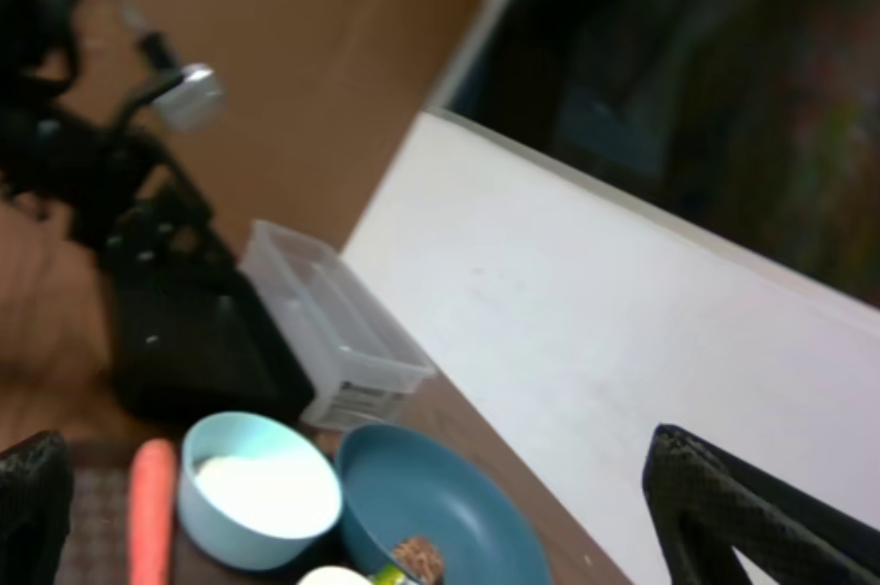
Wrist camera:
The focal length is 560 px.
> If the carrot is the target, which direction of camera turn would worsen the aim, left or right?
right
> Measuring the gap starting at the gripper and ending at the carrot, which direction would the ruler point, from the camera's view, right or left?
left
> If we cropped this photo down to only its right half, would the bowl at <260, 499> still be in it?
no
